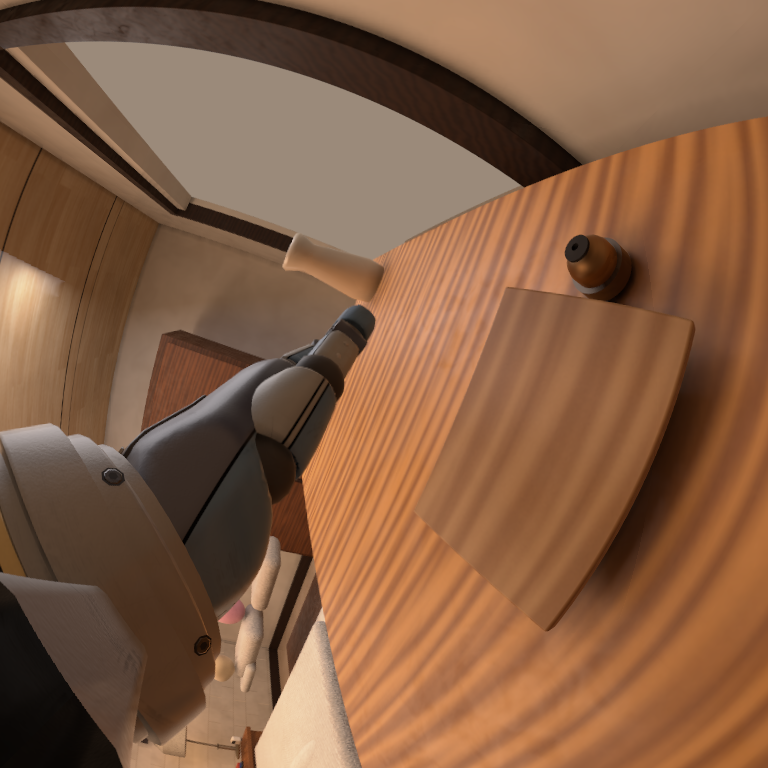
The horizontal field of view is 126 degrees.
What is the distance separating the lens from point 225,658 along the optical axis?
1909 mm

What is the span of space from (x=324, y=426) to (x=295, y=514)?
3051 millimetres

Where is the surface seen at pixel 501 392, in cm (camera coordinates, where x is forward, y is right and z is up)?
(19.0, 6.7, -0.5)

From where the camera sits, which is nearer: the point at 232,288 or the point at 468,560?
the point at 468,560

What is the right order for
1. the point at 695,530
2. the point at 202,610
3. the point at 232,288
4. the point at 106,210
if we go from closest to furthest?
the point at 202,610, the point at 695,530, the point at 106,210, the point at 232,288

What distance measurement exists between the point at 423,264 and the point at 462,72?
1.048ft

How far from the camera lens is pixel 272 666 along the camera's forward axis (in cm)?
361.7

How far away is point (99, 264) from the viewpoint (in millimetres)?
1888

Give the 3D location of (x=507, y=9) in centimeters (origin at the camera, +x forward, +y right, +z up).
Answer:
(18.6, 12.4, 37.6)

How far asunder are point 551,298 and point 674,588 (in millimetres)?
164

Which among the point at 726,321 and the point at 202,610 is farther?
the point at 726,321

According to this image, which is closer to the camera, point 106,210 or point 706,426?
point 706,426

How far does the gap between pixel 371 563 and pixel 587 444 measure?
32.5 centimetres

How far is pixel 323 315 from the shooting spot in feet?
10.763

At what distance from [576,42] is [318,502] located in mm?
843

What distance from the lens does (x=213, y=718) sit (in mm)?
2433

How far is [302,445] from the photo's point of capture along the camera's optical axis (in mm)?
85

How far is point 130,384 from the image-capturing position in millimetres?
2869

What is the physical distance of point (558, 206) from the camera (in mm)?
264

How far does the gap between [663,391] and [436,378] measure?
0.927 feet

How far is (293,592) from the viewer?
3.793m

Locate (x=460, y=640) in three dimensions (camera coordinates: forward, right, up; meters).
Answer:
(0.207, 0.057, -0.192)

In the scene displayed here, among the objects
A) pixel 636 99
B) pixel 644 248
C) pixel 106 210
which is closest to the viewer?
pixel 644 248
